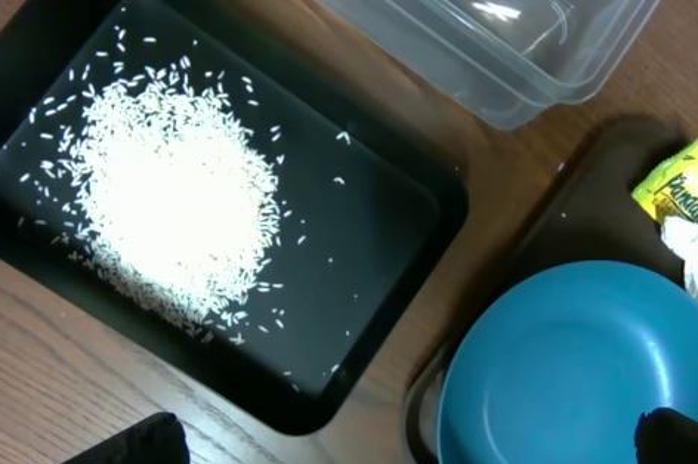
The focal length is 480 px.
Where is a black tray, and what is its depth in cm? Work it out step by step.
Position in the image: (380, 222)
Edge pixels: (101, 318), (279, 44)
Apparent span = √((279 − 101)² + (318 − 44)²) = 327 px
Real span ≈ 20.7 cm
Distance = focal length × real span / apparent span = 480 × 20.7 / 327 = 30.4 cm
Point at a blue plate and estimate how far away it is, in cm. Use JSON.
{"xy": [593, 348], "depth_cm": 34.0}
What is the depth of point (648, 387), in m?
0.34
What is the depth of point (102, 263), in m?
0.30
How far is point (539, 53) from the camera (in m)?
0.35
